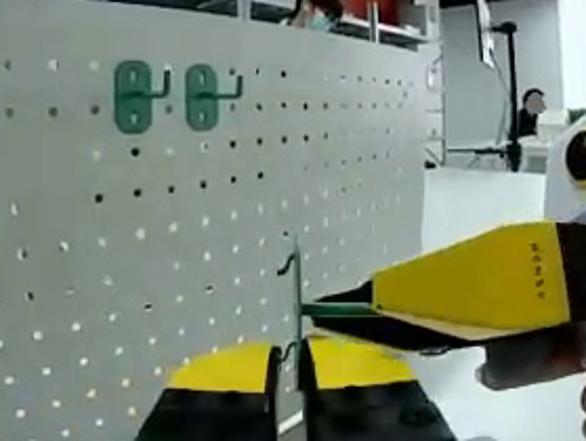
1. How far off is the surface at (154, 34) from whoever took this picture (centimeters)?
about 24.8 centimeters
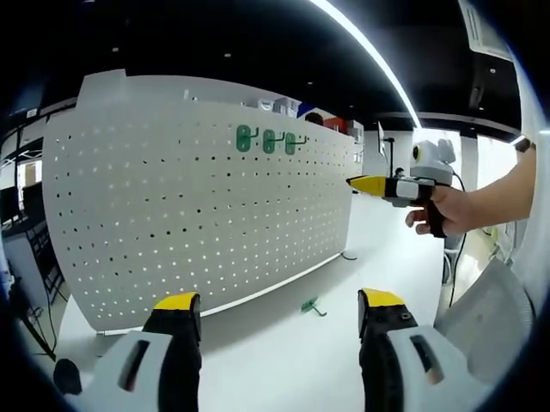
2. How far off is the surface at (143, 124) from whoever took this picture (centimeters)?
about 17.4 centimeters
